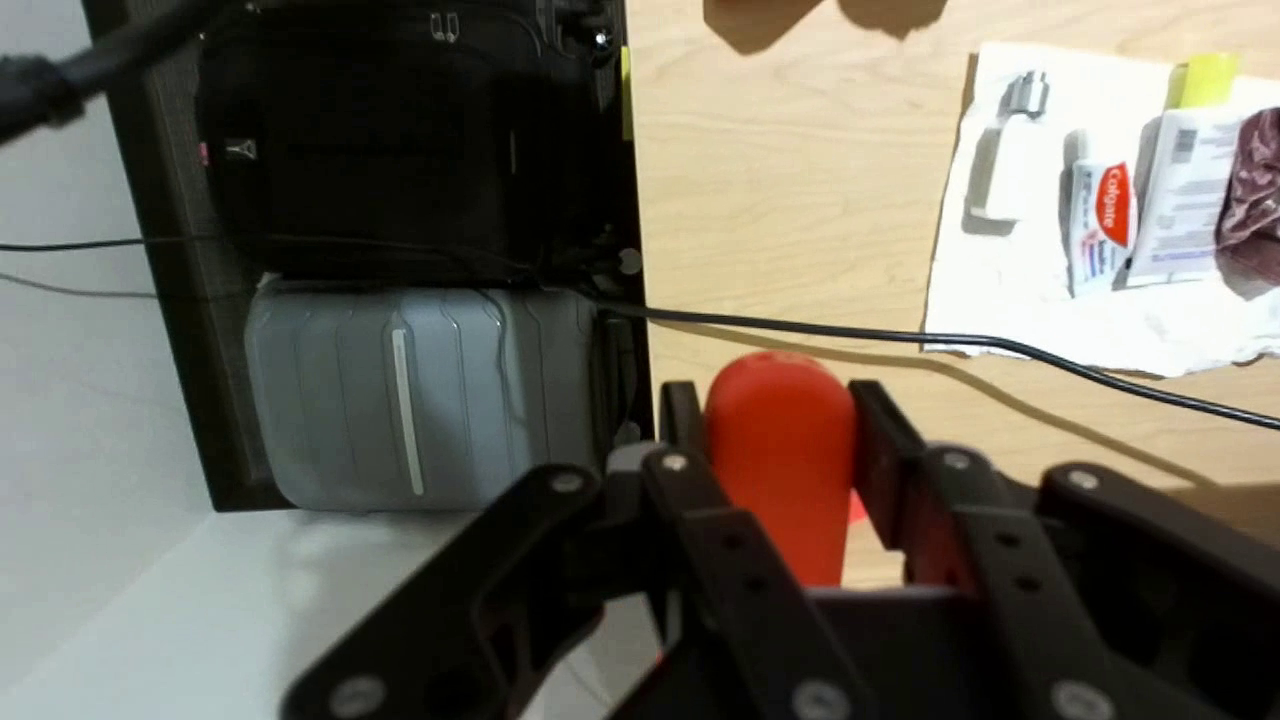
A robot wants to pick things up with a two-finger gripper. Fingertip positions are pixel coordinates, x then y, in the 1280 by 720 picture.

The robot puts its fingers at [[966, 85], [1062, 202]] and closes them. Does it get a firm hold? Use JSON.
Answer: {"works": false, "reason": "slips"}

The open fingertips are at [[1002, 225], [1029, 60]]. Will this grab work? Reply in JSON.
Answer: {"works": true}

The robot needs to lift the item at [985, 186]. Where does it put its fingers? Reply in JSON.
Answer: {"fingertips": [[1006, 226], [1025, 61]]}

